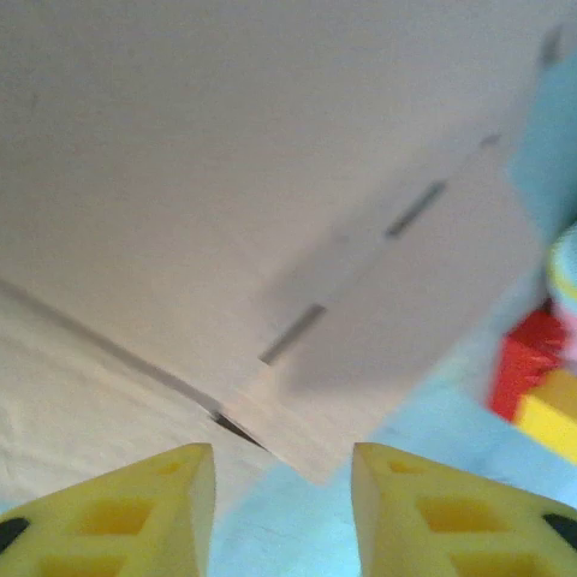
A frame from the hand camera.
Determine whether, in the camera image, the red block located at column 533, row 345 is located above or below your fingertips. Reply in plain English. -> The red block located at column 533, row 345 appears above the fingertips in the camera image.
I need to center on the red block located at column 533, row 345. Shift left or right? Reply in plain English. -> That's right.
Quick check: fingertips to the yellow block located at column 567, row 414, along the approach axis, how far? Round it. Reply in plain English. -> Estimated 12 centimetres.
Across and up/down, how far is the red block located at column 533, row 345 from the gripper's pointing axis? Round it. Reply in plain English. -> Shift 14 centimetres right and 7 centimetres down.
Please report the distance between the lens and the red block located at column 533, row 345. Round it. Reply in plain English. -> It's about 25 centimetres away.
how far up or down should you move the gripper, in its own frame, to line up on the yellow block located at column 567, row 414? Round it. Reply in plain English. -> Move the gripper 9 centimetres down.
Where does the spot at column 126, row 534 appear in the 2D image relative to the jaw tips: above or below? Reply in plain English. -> The spot at column 126, row 534 appears below the jaw tips in the 2D image.
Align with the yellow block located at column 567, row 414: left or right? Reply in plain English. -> It's right for the yellow block located at column 567, row 414.
